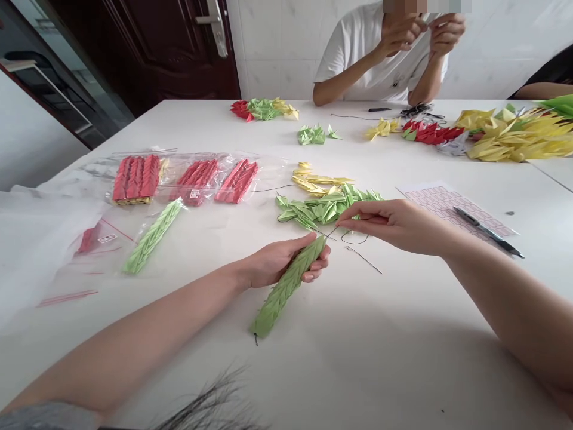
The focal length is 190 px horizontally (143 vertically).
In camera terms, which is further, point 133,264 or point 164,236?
point 164,236

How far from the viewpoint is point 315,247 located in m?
0.25

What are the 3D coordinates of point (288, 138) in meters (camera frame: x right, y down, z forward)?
(0.006, -0.330, 0.617)

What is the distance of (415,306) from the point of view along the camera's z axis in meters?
0.28

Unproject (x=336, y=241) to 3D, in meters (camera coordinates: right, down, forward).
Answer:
(0.088, 0.062, 0.340)

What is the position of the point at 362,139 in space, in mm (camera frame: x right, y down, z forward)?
(233, -311, 603)

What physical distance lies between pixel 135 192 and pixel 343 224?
1.336 ft

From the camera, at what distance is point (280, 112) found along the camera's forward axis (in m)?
0.74

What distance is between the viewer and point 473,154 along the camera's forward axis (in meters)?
0.55

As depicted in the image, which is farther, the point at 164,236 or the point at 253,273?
the point at 164,236

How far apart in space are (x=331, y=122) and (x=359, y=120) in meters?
0.10

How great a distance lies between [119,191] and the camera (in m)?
0.37

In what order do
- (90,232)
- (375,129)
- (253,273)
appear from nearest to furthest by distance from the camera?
(253,273), (90,232), (375,129)

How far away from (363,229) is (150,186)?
1.378 feet

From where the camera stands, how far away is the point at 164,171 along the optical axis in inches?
17.28

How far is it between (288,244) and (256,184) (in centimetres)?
25.6

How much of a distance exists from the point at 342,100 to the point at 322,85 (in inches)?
6.55

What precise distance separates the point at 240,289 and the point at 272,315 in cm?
6.0

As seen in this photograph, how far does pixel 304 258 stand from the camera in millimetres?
249

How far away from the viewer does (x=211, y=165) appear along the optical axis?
0.46 meters

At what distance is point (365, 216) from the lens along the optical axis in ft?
0.78

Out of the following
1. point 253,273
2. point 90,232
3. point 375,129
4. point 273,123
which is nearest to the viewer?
point 253,273

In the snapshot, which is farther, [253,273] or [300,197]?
[300,197]
